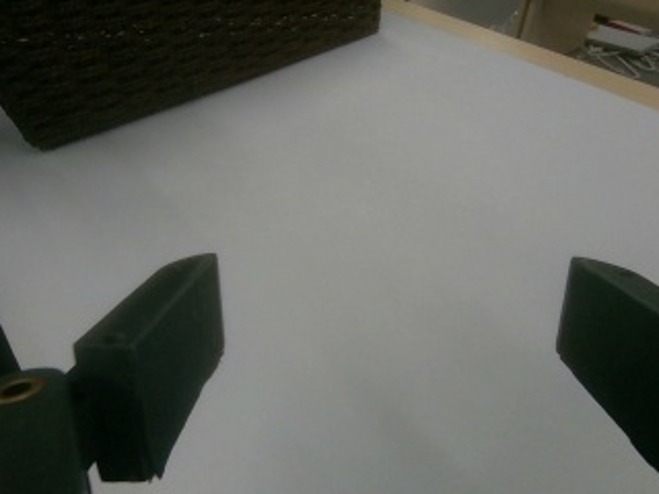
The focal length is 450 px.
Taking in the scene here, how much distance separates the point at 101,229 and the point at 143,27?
0.168 m

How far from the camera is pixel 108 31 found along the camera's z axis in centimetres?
33.7

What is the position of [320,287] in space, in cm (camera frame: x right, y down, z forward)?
(-0.5, 2.3, 25.7)

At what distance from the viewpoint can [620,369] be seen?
7.9 centimetres

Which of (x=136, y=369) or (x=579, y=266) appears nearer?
(x=136, y=369)

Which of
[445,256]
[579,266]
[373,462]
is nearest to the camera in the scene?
[579,266]

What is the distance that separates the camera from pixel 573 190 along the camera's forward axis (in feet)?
1.029

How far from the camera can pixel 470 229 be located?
28.7 cm

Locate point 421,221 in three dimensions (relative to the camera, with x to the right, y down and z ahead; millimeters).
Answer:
(61, -17, 294)

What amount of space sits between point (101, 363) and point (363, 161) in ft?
0.962

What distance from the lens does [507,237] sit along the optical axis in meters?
0.281

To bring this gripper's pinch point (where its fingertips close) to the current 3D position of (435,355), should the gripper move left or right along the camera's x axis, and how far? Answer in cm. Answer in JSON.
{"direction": "right", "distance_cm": 4.0}

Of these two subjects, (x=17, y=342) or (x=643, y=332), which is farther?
(x=17, y=342)

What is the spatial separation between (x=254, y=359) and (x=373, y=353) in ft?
0.197

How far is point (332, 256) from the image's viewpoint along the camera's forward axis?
0.273 m

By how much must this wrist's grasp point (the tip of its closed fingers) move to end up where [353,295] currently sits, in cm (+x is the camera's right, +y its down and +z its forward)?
(0.0, 2.1, 13.9)

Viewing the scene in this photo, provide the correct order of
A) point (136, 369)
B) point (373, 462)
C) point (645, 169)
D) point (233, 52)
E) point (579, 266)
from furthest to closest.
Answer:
point (233, 52)
point (645, 169)
point (373, 462)
point (579, 266)
point (136, 369)

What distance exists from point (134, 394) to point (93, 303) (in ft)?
0.692

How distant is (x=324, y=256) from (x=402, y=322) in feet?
0.212

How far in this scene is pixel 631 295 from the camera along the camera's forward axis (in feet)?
0.250

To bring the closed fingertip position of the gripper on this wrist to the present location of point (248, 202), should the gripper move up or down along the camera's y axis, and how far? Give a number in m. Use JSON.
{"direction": "up", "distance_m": 0.037}

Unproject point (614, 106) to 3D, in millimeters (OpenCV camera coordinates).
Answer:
(263, -130, 399)

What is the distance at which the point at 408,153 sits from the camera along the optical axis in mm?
348

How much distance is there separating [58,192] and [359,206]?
0.694 ft

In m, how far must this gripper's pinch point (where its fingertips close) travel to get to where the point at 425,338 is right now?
0.131

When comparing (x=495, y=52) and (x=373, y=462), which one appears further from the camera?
(x=495, y=52)

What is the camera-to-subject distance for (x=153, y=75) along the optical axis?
37.5 cm
